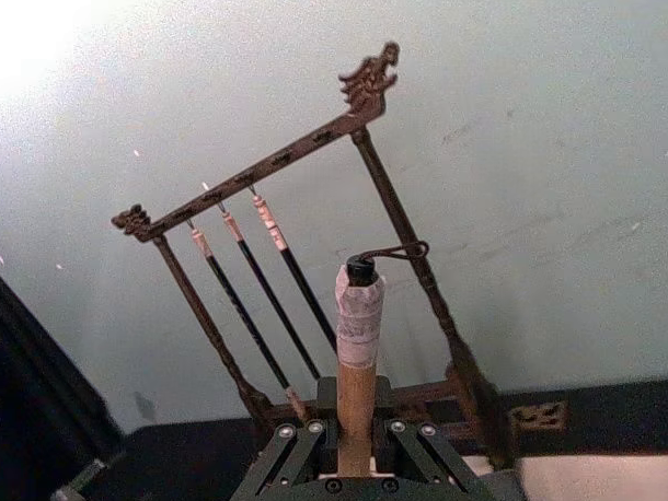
Pixel (501,222) appears at a camera distance of 16 inches.
The z-distance from the camera to pixel (546,293) is 16 inches.
In the depth comparison of pixel (280,57) and pixel (460,349), the closer one is pixel (460,349).
From the viewpoint of this photo, pixel (66,139) is 25 inches away.
Weighing pixel (529,389) against pixel (41,476) for camera distance, the nearer is pixel (529,389).
The Euclidean distance from pixel (546,293) to pixel (529,389) measures 5 inches.
